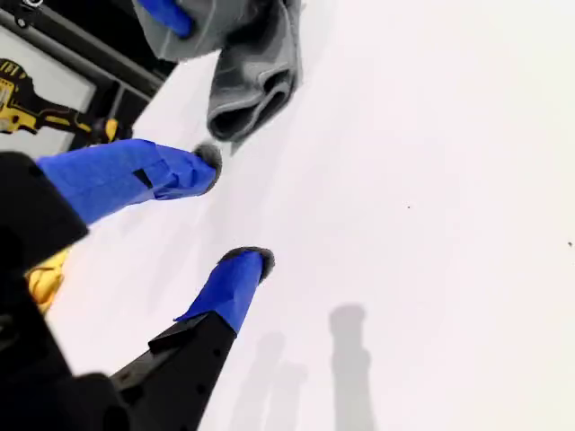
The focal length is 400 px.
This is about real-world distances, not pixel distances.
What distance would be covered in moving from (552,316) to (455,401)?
4.2cm

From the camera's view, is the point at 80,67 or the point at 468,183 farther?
the point at 80,67

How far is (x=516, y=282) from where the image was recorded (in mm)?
138

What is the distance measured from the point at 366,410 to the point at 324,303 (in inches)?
2.04

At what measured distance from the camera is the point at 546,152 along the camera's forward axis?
150 mm

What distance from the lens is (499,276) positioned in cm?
14.3

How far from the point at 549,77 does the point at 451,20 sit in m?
0.080

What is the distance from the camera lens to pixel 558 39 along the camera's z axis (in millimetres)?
168

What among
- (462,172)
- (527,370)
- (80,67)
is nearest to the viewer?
(527,370)

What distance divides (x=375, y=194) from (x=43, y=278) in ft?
1.344

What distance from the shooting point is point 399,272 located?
0.173m

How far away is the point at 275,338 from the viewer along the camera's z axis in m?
0.206

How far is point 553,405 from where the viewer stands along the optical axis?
0.378 feet

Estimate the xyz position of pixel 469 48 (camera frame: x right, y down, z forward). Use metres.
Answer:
(0.089, -0.083, 0.203)

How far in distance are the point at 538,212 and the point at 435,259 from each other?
1.58 inches

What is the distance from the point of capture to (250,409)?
0.626ft

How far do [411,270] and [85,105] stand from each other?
692 millimetres

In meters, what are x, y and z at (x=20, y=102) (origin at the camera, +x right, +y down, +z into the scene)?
(-0.253, -0.105, 0.381)

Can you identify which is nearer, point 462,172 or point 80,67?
point 462,172

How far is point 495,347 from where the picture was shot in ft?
0.438

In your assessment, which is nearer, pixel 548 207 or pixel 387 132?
pixel 548 207

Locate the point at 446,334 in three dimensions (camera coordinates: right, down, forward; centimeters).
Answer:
(5.6, 4.3, 14.7)

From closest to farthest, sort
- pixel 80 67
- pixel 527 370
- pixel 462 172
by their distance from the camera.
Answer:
1. pixel 527 370
2. pixel 462 172
3. pixel 80 67
